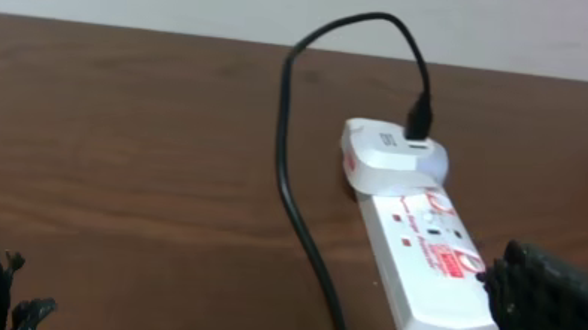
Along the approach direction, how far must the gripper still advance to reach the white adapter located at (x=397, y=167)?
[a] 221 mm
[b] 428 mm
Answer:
[a] 221 mm
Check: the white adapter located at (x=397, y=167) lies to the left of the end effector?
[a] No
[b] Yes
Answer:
[a] No
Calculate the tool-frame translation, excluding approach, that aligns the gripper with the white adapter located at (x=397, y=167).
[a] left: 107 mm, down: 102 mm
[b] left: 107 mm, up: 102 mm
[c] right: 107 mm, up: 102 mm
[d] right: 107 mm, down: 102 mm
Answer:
[d] right: 107 mm, down: 102 mm
